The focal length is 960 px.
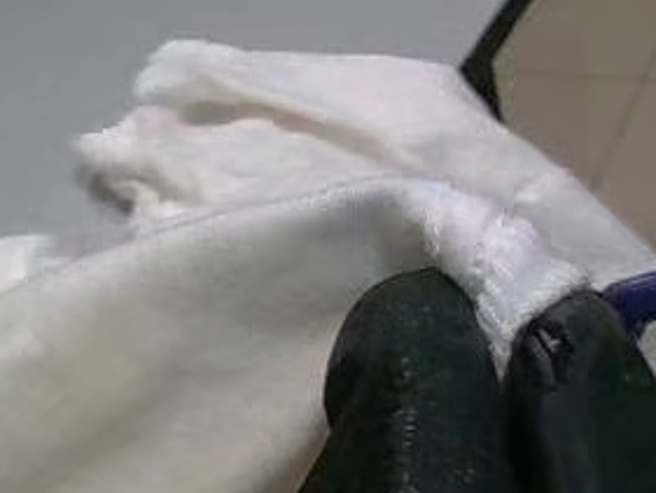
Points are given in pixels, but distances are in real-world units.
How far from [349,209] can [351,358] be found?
0.071 ft

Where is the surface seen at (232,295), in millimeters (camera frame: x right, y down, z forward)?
(-10, 5, 102)

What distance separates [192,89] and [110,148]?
0.04 metres

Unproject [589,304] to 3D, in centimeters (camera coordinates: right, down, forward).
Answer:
(2.2, 0.5, 7.8)

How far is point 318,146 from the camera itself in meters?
0.32

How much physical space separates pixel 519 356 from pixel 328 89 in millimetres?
265

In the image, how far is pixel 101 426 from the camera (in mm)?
111

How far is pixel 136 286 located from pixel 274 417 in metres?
0.02

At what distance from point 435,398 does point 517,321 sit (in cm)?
1.3

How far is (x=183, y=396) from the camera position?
106mm

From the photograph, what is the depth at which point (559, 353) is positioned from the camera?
0.238 feet

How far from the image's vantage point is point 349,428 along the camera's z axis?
68mm

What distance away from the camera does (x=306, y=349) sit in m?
0.10

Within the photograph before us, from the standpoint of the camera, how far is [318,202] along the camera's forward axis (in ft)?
0.31

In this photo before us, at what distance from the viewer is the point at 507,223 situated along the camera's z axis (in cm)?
8.5

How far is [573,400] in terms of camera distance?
67mm

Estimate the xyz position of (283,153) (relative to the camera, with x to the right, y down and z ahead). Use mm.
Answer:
(-14, -30, 317)
